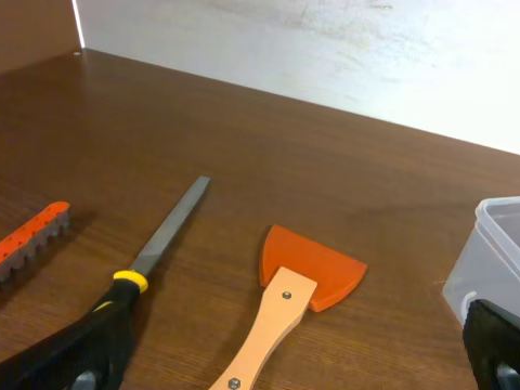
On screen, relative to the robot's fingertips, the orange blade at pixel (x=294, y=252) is higher.
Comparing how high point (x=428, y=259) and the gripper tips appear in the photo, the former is higher.
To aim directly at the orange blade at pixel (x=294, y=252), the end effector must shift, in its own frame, down.
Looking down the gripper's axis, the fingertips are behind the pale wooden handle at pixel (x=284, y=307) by 5.1 in.
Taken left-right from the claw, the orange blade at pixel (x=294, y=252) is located 0.2 in left.
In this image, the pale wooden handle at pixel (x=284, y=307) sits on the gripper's left.
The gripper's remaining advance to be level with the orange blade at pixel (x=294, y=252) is 7.7 in.
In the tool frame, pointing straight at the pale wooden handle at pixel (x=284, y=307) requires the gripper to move down.
